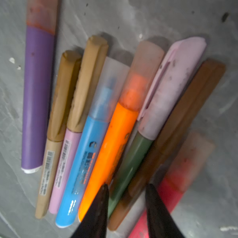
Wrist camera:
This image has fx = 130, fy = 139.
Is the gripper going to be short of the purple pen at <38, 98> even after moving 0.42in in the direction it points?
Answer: Yes.
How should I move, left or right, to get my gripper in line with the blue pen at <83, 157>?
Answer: Left.
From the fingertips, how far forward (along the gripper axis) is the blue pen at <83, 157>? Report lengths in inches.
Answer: 0.3in.
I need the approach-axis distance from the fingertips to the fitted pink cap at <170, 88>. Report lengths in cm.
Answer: 1.2cm.
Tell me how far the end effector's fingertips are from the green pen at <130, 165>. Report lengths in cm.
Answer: 1.9cm.
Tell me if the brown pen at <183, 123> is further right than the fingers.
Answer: Yes.
